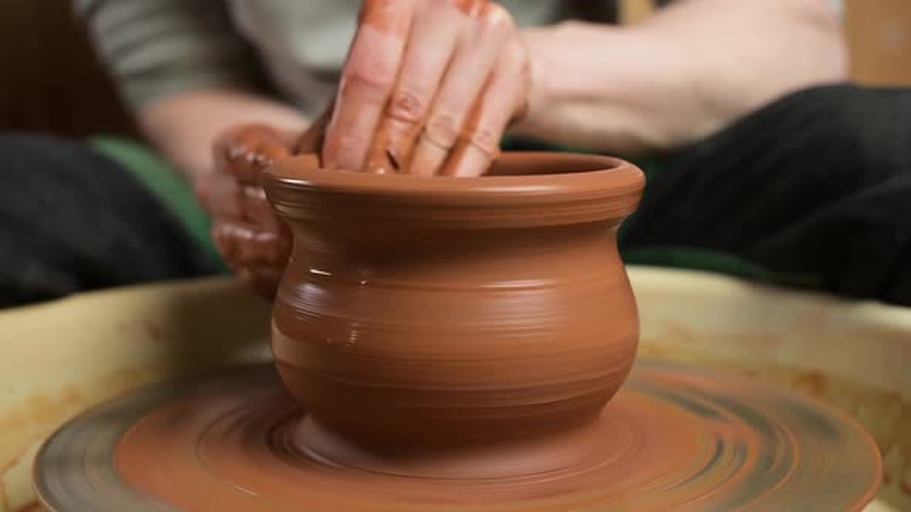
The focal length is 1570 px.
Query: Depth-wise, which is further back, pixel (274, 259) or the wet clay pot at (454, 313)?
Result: It's pixel (274, 259).
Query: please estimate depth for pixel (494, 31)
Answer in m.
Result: About 0.769 m.
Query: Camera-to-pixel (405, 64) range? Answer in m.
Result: Pixel (405, 64) sits about 0.743 m away.
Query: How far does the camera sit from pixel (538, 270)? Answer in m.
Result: Close to 0.678 m.
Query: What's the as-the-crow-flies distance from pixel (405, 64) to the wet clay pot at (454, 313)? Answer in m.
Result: Roughly 0.140 m.
